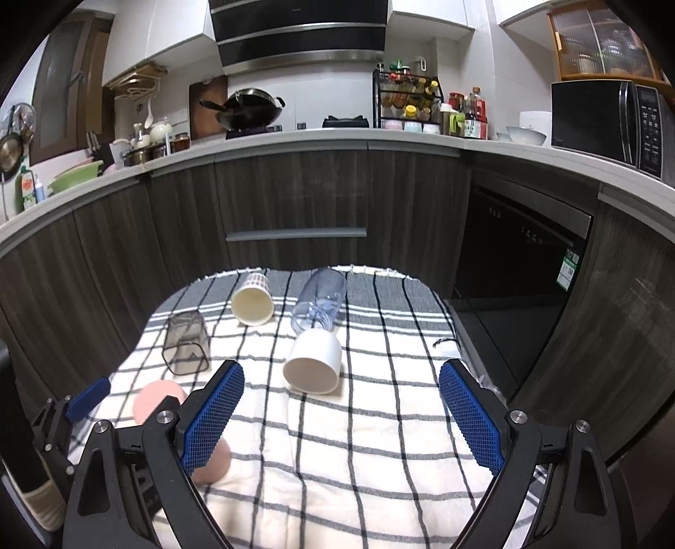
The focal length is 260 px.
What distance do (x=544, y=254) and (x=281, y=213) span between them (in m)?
0.903

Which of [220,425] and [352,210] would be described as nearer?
[220,425]

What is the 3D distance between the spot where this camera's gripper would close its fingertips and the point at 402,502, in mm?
188

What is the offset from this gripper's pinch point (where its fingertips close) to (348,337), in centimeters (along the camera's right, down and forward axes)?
(1.1, 3.8, 27.9)

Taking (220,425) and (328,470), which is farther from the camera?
(328,470)

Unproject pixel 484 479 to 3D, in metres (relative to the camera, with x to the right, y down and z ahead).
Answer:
(0.149, 0.197, 0.185)

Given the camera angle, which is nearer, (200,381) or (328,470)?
(328,470)

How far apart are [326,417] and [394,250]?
2.834 ft

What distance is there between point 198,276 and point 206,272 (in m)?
0.059

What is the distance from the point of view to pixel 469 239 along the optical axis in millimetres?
922

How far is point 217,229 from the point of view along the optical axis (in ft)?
3.274

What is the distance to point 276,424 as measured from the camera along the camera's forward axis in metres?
0.271

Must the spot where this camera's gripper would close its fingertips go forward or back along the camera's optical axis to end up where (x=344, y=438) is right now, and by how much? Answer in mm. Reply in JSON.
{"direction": "forward", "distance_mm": 128}

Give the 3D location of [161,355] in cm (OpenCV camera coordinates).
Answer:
(-30.5, 11.1, 35.4)

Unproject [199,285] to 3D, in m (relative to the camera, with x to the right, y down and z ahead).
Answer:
(-0.335, -0.010, 0.552)

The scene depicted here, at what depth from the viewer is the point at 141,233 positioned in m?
0.883

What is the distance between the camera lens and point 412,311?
460mm

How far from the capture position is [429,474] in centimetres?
20.8

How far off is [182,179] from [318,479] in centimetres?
113.0

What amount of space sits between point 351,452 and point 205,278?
1.729ft

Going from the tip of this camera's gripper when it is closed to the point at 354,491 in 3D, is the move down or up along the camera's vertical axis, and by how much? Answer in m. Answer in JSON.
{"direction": "down", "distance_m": 0.162}

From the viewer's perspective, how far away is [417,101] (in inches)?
41.29

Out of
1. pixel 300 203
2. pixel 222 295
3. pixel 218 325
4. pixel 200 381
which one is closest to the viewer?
pixel 200 381

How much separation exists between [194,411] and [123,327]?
43.31 inches

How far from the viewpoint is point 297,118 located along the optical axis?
1226 mm

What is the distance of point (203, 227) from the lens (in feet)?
3.252

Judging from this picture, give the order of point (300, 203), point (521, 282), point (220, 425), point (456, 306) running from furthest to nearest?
point (456, 306) > point (300, 203) > point (521, 282) > point (220, 425)
